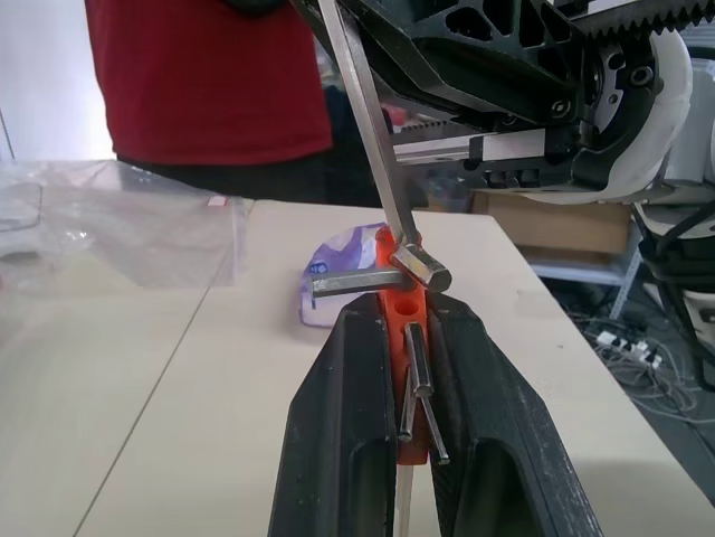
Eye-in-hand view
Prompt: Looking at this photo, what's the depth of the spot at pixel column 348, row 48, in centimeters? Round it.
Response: 7 cm

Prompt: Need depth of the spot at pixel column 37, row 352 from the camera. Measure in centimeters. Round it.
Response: 33 cm

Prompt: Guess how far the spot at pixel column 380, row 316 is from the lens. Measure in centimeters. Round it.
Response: 8 cm

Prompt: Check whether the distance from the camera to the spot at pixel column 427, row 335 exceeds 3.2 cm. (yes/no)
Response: yes

